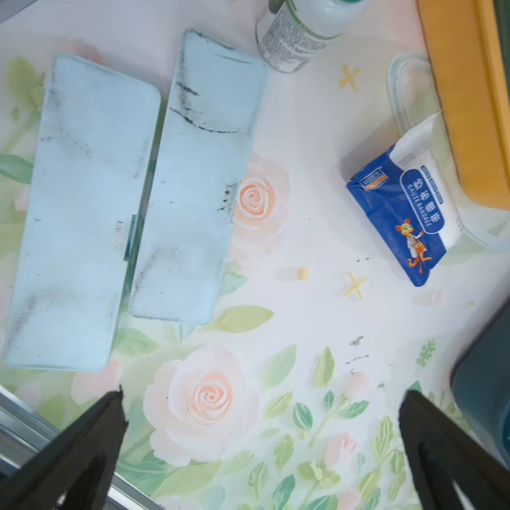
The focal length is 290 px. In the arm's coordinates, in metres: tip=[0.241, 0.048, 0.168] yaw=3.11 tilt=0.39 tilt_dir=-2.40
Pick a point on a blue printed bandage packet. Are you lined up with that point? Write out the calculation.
Blue printed bandage packet: at (398, 188)
Where the gripper would land: (216, 280)
Gap right in the image ~ 0.162 m
Gap up in the image ~ 0.065 m
Image right, in the arm's axes = (cos(yaw), sin(yaw)) = (cos(3.11), sin(3.11)) = (-1.000, 0.032)
Image up, in the arm's axes = (-sin(yaw), cos(yaw)) = (-0.032, -1.000)
Move = gap right * image right + gap up * image up = 0.162 * (-1.000, 0.032) + 0.065 * (-0.032, -1.000) = (-0.164, -0.060) m
Goal = tip + move = (0.241, 0.048) + (-0.164, -0.060) = (0.077, -0.012) m
Distance to move = sqrt((-0.164)**2 + (-0.060)**2) = 0.175 m
Lined up (within 0.02 m)? 0.175 >= 0.02, so no
